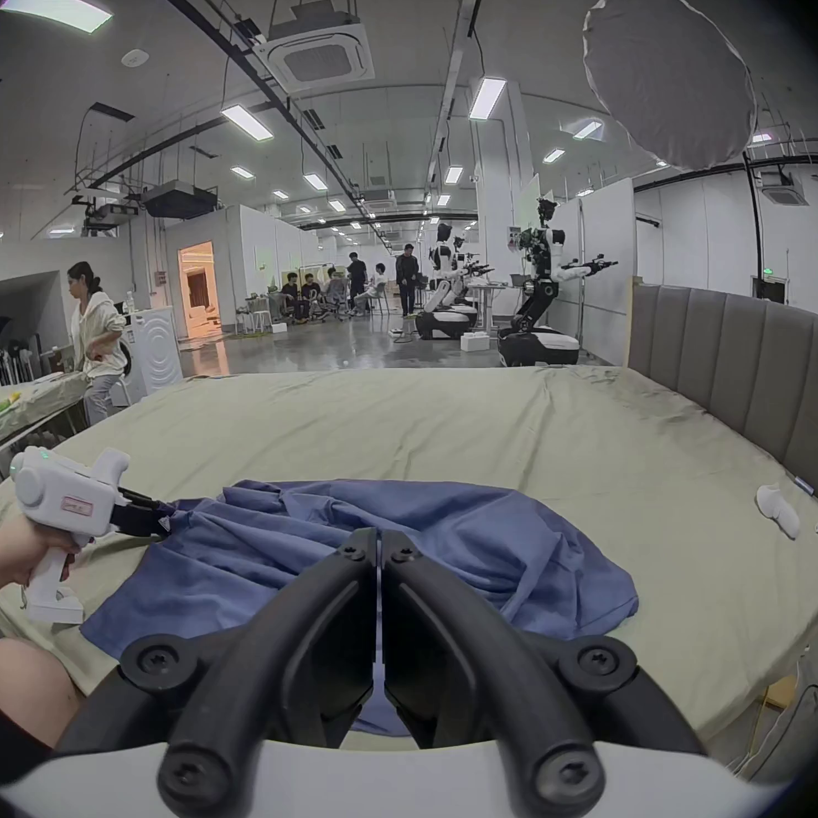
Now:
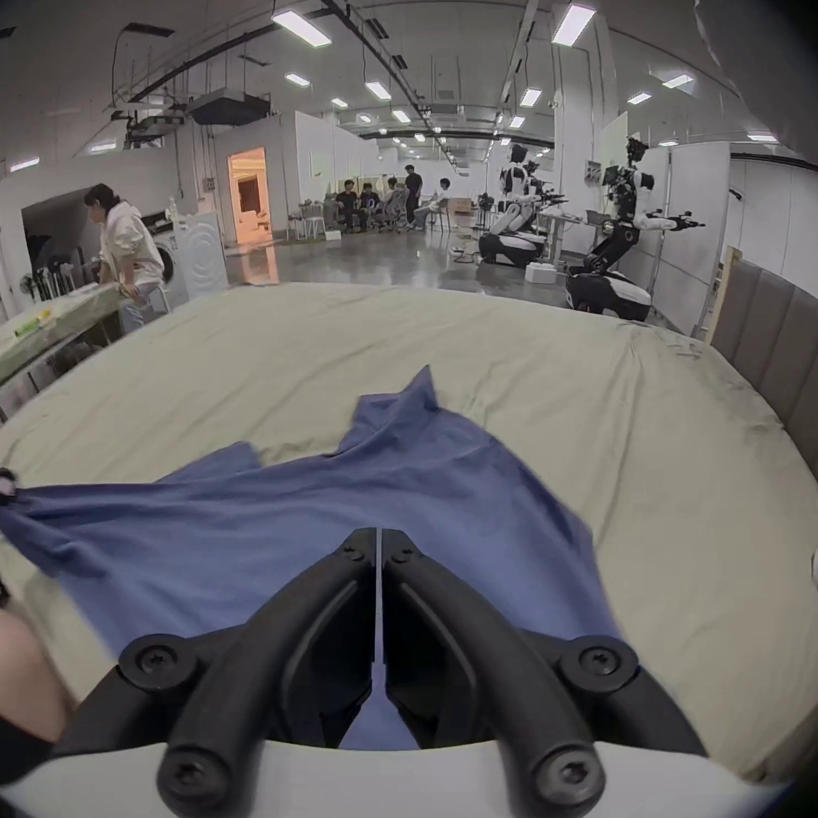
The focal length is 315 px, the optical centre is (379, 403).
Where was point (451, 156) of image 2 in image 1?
[386, 240]
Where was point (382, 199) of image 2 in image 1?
[322, 289]
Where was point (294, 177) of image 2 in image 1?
[240, 271]
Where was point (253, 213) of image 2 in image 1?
[202, 308]
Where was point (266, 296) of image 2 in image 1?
[223, 386]
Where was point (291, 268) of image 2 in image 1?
[241, 361]
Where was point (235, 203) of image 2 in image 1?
[185, 298]
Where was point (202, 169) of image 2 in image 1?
[154, 262]
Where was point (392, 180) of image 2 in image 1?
[331, 270]
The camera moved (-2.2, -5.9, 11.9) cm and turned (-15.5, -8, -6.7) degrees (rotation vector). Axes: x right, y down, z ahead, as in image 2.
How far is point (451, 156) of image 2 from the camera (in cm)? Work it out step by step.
In image 1: (386, 240)
Lens distortion: too large to triangulate
Estimated depth: about 578.4 cm
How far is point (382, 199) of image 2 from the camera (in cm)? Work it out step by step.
In image 1: (322, 289)
Lens distortion: too large to triangulate
Estimated depth: about 607.2 cm
